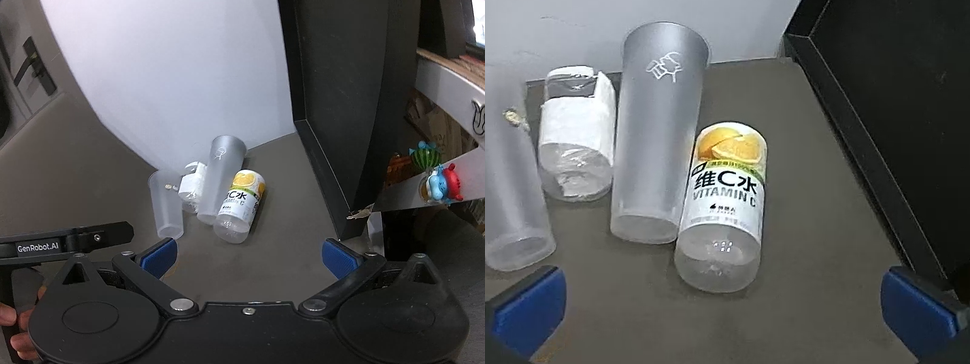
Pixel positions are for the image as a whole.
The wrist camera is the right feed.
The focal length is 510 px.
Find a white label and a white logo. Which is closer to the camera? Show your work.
White label: at (576, 138), depth ≈ 37.8 cm
White logo: at (665, 67), depth ≈ 42.3 cm
Compare the depths: 37.8 < 42.3
Closer to the camera: white label
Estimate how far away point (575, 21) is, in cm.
51.3
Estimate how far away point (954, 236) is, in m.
0.399
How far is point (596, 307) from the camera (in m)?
0.350
